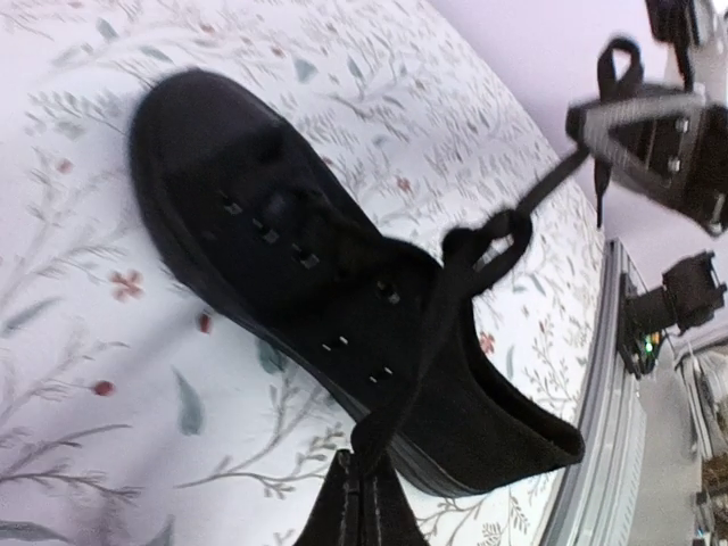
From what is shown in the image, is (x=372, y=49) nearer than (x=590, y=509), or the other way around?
(x=590, y=509)

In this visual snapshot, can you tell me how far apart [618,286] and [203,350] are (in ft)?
1.832

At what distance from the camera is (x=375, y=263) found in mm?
138

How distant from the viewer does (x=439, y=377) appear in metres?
0.139

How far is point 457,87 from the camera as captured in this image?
425mm

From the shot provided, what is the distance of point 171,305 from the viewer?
0.143m

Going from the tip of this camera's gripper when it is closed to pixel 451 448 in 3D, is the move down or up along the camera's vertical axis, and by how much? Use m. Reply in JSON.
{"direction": "down", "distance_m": 0.021}

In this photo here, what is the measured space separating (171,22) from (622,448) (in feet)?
1.811

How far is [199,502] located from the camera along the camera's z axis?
0.116 metres

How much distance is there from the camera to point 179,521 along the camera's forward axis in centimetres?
10.8

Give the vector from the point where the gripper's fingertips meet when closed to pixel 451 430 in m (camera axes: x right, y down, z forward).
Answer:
(0.035, 0.012, 0.047)

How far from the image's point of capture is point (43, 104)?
135mm

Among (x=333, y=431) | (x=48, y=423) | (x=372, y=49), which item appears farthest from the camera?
(x=372, y=49)

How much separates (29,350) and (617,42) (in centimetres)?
28.8

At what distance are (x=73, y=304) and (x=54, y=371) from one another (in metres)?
0.027

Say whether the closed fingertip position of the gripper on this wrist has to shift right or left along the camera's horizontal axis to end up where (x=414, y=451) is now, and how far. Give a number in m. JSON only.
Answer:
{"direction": "right", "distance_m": 0.022}

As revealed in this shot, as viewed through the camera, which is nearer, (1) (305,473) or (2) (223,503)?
(2) (223,503)

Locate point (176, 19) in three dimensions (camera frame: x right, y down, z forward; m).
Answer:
(-0.126, -0.170, 0.208)

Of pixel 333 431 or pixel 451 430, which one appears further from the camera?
pixel 333 431

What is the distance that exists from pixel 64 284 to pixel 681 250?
84.2 centimetres

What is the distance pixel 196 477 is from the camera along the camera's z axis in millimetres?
120

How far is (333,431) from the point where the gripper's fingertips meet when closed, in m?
0.071

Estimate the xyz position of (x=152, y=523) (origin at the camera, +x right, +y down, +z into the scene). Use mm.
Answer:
(-73, 90, 103)

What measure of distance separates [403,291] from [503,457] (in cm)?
8.4

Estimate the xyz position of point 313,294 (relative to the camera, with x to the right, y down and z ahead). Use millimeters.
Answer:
(-16, 9, 135)

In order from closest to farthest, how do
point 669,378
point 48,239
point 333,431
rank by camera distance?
point 48,239
point 333,431
point 669,378

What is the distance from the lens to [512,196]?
1.233 ft
